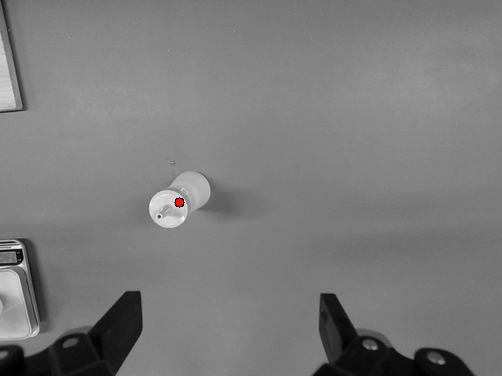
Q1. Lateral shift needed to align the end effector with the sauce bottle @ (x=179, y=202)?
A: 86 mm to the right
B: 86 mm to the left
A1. B: 86 mm to the left

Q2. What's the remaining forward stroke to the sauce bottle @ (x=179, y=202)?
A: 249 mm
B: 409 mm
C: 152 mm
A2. A: 249 mm

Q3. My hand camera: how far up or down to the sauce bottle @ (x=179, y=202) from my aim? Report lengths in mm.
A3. 13 mm up

